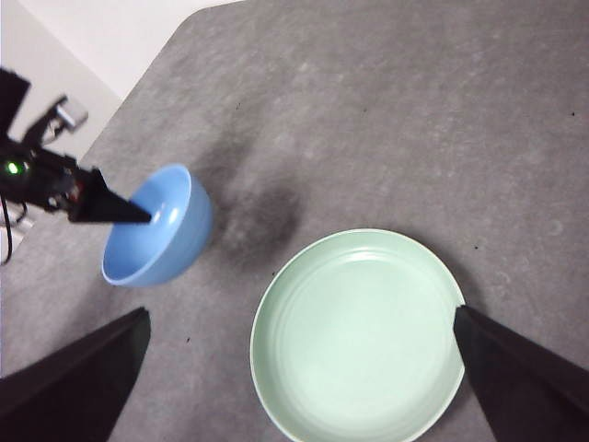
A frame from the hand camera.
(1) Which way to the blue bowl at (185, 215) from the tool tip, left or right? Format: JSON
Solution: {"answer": "left"}
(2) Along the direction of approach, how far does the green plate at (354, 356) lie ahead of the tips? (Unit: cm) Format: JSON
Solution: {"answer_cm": 20.0}
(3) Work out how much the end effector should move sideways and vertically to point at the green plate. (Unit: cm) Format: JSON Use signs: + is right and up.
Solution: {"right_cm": 4.7, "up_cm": -17.8}
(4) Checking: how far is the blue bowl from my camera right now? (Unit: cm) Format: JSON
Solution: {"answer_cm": 37.0}
